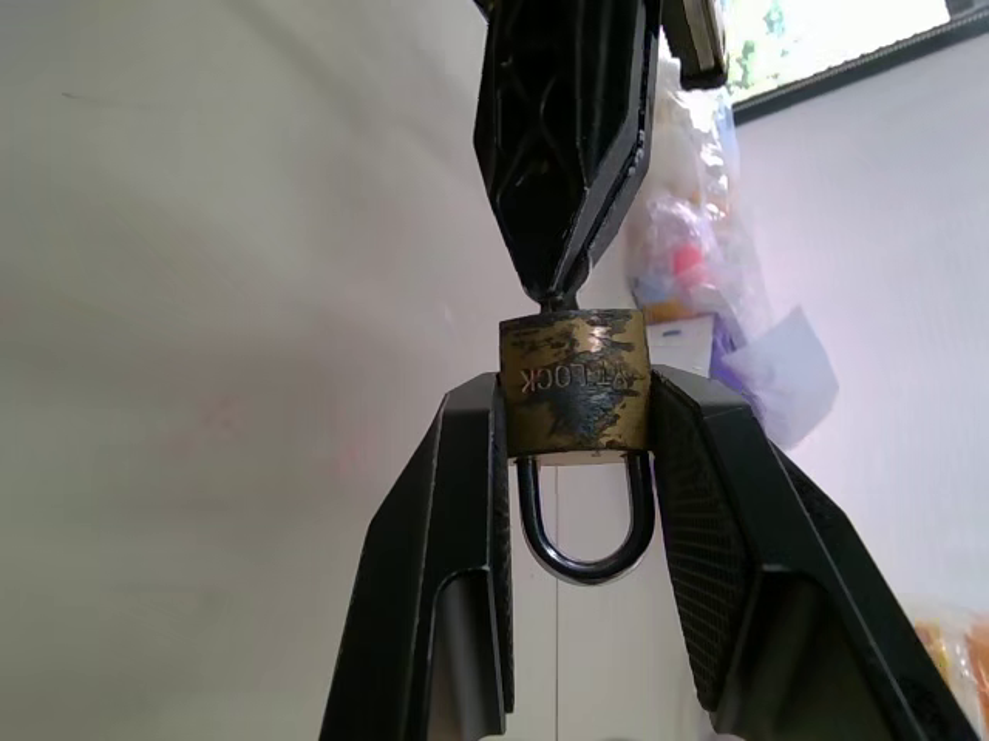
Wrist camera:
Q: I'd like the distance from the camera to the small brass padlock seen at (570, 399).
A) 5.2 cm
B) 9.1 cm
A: B
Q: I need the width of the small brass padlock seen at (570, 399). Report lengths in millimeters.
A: 23 mm
